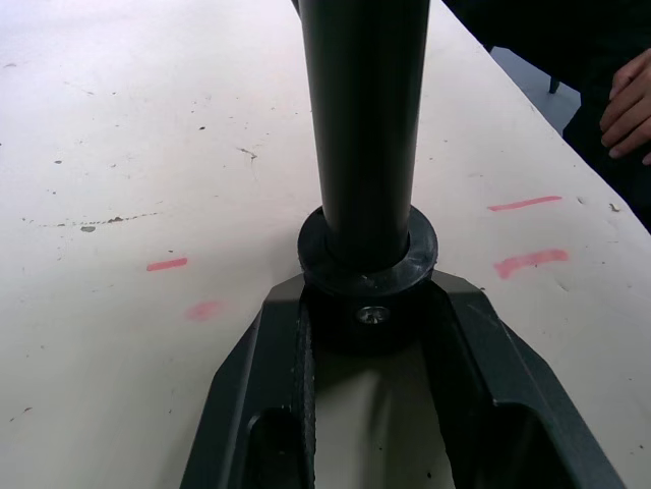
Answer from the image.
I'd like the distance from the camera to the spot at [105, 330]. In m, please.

about 0.100m

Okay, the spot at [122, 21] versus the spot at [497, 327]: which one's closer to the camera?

the spot at [497, 327]

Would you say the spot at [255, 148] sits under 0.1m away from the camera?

no

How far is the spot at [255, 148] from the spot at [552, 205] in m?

about 0.100m

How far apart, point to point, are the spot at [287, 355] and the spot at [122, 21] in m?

about 0.217m

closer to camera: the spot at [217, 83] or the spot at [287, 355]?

the spot at [287, 355]

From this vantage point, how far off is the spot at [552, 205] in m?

about 0.121m

